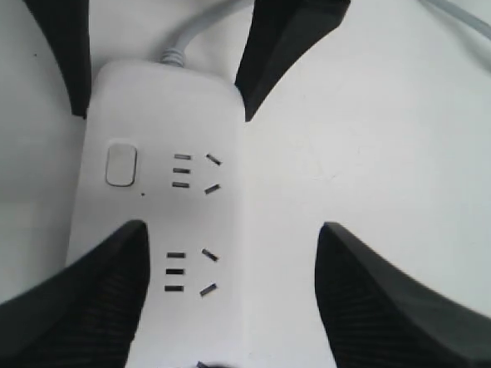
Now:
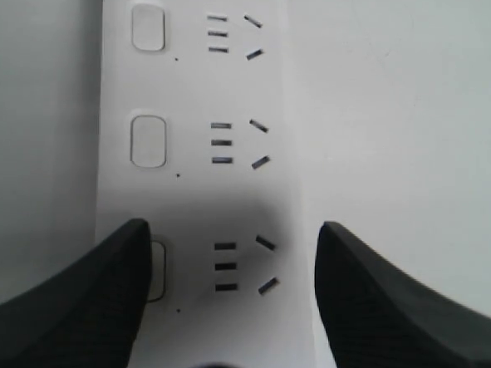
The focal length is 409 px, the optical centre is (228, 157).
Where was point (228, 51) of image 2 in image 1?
[189, 186]
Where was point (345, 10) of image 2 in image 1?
[300, 136]
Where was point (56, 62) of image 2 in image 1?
[37, 181]
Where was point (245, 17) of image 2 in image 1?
[207, 155]
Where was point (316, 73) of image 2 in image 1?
[271, 193]
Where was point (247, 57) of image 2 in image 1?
[206, 191]
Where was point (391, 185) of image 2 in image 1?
hidden
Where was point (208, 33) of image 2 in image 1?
[173, 170]
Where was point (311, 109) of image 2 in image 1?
[263, 226]
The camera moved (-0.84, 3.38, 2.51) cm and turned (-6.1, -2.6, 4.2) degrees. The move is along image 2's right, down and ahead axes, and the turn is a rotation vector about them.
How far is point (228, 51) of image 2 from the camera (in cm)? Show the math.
In image 1: (189, 186)
Lens distortion: small
Corrected for the turn = (189, 186) rotated by (6.1, 2.6, -4.2) degrees = (208, 144)
Parallax in y = 144 - 51 = 93 px
Pixels from centre = 144 - 157 = -13 px
Depth = (focal length × move down - pixels from centre × move ahead) / parallax = (409 × 3.38 - (-13) × 2.51) / 93 = (1382.42 - (-32.63)) / 93 = 1415.05 / 93 = 15.2 cm
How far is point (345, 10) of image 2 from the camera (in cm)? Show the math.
In image 1: (300, 136)
Lens distortion: small
Corrected for the turn = (300, 136) rotated by (6.1, 2.6, -4.2) degrees = (317, 86)
Parallax in y = 86 - 10 = 76 px
Pixels from centre = 86 - 157 = -71 px
Depth = (focal length × move down - pixels from centre × move ahead) / parallax = (409 × 3.38 - (-71) × 2.51) / 76 = (1382.42 - (-178.21)) / 76 = 1560.63 / 76 = 20.5 cm
